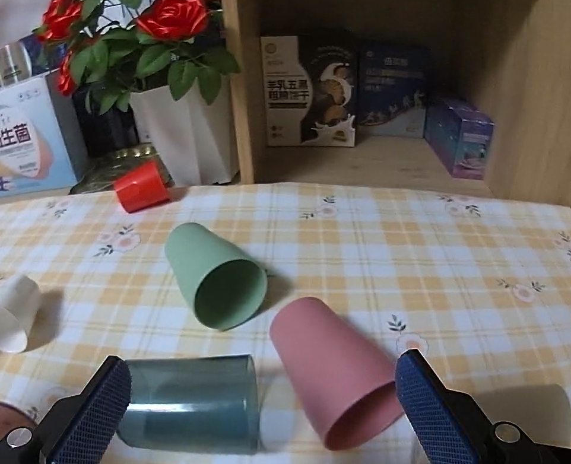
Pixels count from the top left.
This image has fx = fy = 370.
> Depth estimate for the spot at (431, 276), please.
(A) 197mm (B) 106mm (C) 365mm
C
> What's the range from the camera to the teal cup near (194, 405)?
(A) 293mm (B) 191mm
B
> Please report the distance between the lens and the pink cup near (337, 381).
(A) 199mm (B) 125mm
A
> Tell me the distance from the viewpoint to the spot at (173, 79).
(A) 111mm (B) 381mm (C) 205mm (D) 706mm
B
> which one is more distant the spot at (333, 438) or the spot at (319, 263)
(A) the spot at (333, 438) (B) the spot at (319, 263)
B
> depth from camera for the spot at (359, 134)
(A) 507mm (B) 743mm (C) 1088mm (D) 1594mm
B
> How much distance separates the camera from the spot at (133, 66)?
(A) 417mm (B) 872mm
A
